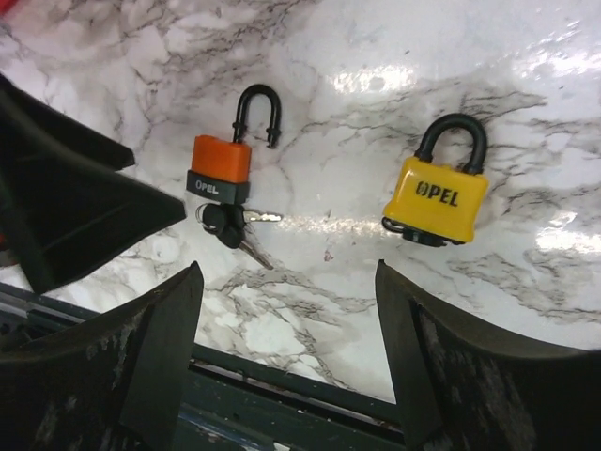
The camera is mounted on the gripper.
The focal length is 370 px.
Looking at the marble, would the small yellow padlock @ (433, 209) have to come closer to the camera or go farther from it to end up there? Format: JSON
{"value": "farther"}
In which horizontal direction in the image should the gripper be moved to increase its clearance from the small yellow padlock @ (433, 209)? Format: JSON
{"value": "left"}
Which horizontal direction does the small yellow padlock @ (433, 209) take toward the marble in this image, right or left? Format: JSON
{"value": "left"}
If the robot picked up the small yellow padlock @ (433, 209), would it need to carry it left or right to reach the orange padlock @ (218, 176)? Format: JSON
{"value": "left"}
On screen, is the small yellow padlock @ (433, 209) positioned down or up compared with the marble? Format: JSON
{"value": "down"}
